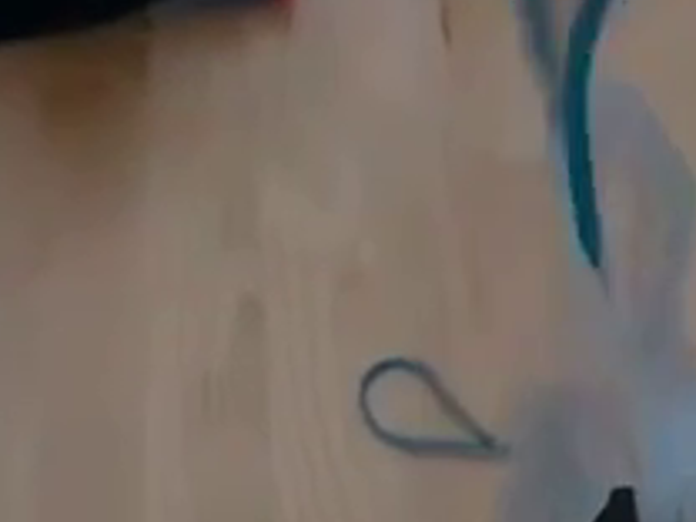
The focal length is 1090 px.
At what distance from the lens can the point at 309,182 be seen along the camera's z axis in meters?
0.46

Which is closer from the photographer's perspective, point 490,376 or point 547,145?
point 490,376

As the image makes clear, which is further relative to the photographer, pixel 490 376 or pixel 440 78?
pixel 440 78

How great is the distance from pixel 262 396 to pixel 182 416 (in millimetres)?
29

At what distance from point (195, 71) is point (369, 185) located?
97 millimetres

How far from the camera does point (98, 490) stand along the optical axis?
39.0 centimetres

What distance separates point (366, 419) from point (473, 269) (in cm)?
7.9

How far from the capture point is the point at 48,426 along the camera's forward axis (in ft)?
1.33

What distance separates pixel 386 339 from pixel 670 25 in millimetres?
222

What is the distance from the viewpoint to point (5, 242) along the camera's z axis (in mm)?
450

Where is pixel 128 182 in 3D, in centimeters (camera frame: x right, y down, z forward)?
(-8.5, -3.1, 46.5)

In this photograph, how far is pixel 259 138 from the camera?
0.48 meters

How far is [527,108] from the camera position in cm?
48.4

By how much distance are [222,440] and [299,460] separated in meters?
0.03

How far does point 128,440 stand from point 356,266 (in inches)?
4.23

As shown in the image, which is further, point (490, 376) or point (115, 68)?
point (115, 68)

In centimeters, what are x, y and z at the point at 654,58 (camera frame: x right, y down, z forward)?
(14.3, -9.6, 49.9)

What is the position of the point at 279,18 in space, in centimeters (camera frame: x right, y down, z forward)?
(-2.8, -11.0, 51.9)

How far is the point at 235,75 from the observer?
49.9cm

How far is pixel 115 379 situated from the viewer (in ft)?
1.36

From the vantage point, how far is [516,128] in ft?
1.57
